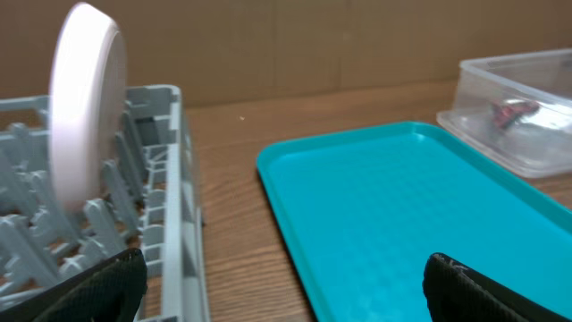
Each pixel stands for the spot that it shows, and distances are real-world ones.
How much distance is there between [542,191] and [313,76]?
0.421m

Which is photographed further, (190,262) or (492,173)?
(492,173)

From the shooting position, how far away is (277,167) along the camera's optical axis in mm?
393

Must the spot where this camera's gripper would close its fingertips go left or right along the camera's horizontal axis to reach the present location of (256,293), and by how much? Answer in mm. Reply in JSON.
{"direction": "left", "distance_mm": 26}

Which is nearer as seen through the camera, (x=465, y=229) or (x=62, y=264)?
(x=62, y=264)

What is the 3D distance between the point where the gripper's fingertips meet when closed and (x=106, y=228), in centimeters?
17.4

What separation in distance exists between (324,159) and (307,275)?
195 millimetres

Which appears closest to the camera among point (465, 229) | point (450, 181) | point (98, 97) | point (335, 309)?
point (98, 97)

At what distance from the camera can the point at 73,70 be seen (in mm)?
189

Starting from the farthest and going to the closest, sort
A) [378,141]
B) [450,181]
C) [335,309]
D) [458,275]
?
[378,141], [450,181], [335,309], [458,275]

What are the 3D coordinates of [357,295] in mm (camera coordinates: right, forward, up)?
(59, 242, -112)

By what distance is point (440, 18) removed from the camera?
2.017 feet

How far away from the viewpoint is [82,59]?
193mm

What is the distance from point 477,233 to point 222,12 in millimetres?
489

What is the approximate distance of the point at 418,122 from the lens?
1.545 feet

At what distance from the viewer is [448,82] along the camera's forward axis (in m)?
0.680

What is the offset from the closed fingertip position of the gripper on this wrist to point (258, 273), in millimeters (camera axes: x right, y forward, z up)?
(-25, 168, -67)

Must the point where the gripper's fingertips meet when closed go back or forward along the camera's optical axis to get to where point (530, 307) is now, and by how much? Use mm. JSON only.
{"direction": "back", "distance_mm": 34}

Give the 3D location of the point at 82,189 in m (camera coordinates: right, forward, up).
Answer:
(-0.152, 0.214, -0.020)

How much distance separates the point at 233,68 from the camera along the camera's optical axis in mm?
549

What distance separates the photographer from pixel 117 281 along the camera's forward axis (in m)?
0.079

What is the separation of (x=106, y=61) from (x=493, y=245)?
38.1 cm

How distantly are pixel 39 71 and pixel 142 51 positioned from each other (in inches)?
6.30

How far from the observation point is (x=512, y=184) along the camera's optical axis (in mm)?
352

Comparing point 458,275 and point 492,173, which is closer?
point 458,275

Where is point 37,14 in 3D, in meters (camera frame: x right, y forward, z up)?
(-0.366, 0.421, 0.215)

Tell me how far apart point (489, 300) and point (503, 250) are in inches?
10.84
